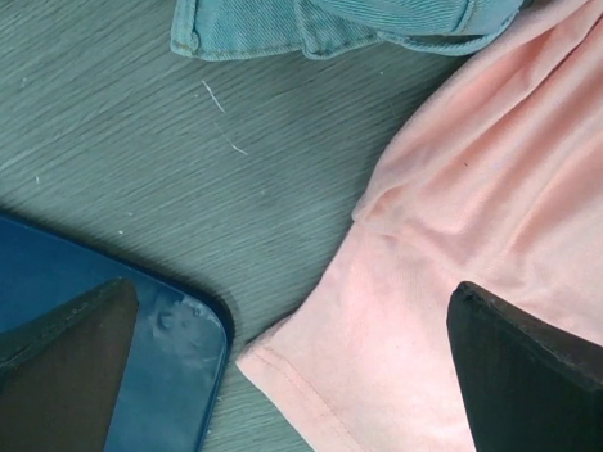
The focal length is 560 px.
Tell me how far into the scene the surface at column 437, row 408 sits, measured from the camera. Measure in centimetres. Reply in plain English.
Around 26.6 cm.
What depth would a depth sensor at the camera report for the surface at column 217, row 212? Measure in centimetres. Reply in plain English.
About 26.7 cm from the camera.
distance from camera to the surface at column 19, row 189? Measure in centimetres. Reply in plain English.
Looks like 28.7 cm.
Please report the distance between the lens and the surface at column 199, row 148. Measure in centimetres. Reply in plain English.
Roughly 26.0 cm from the viewpoint.
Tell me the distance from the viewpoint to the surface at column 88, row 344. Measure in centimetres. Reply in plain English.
Its depth is about 11.7 cm.
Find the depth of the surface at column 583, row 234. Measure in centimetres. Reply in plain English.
The camera is 22.6 cm from the surface at column 583, row 234.
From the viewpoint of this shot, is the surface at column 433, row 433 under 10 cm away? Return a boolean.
False
